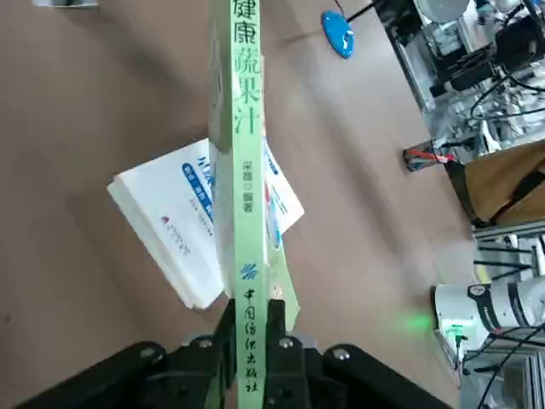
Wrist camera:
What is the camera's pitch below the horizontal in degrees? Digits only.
41

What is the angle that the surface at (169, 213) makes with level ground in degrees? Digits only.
1

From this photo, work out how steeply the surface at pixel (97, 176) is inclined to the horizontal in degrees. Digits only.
0

